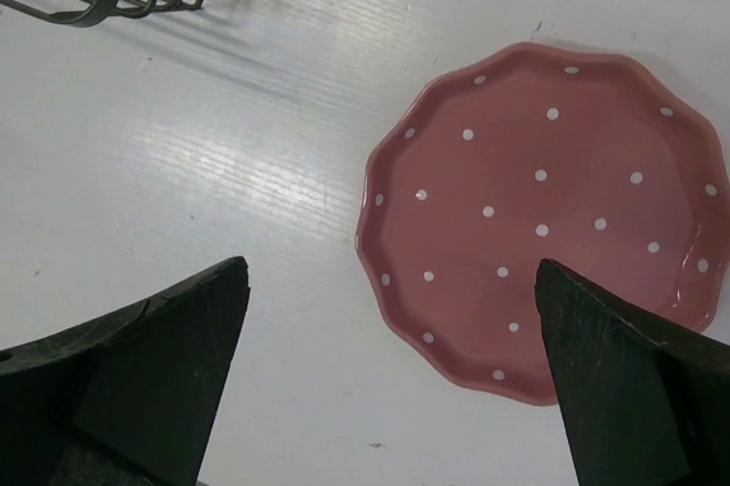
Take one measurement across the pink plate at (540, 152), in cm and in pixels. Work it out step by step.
True span ≈ 19.6 cm
Edge pixels: (377, 298), (715, 133)
Apparent span = √((715 - 377)² + (298 - 133)²) = 376 px
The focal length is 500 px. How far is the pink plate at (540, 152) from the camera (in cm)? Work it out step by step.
Distance = focal length · true span / apparent span = 500 · 19.6 / 376 = 26.1 cm
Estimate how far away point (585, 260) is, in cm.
27.8
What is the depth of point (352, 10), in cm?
28.2
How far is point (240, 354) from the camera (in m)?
0.341
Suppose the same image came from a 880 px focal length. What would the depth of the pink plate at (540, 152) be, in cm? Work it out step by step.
Distance = focal length · true span / apparent span = 880 · 19.6 / 376 = 45.9 cm
